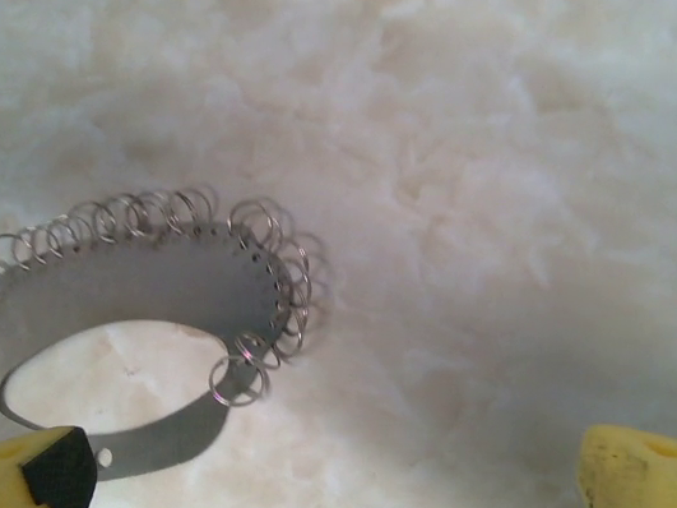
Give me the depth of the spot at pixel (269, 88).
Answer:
The spot at pixel (269, 88) sits about 28.5 cm away.
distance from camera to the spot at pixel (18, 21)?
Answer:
Looks like 36.1 cm.
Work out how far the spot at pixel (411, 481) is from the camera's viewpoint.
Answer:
It's roughly 18.7 cm from the lens.
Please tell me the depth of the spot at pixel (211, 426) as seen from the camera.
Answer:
The camera is 21.0 cm from the spot at pixel (211, 426).
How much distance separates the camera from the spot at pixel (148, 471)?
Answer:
The camera is 20.6 cm from the spot at pixel (148, 471).
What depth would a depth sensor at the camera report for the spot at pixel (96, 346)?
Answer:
I'd estimate 23.6 cm.
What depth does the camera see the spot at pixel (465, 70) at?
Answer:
It's about 26.5 cm away.
